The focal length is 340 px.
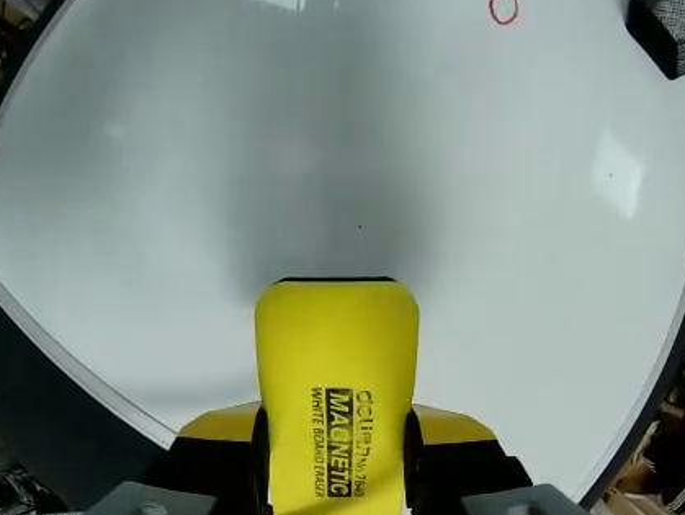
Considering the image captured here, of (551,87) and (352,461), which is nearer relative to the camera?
(352,461)

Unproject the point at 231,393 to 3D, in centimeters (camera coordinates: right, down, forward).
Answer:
(-6.1, 7.5, 17.2)

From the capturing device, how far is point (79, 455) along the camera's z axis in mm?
169

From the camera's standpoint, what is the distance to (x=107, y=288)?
0.550ft

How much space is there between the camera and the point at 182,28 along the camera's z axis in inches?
6.41

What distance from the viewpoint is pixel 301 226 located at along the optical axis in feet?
0.560

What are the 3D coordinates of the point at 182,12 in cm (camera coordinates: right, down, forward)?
(-10.2, -15.8, 16.2)

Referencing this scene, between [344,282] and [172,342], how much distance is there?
0.401 feet

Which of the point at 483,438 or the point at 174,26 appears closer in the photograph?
the point at 483,438

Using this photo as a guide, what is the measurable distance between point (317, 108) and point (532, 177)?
0.126 m

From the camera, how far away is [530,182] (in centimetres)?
17.4

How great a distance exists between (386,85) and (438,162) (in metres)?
0.051

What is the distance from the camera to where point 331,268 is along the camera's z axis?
17.2 centimetres

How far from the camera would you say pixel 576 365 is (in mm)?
181

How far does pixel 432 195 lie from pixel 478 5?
0.140m

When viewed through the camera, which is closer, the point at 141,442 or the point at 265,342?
the point at 265,342

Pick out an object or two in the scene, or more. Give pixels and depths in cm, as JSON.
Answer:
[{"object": "yellow eraser", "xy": [337, 401], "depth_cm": 9.7}]

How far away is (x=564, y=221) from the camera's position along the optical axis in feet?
0.578
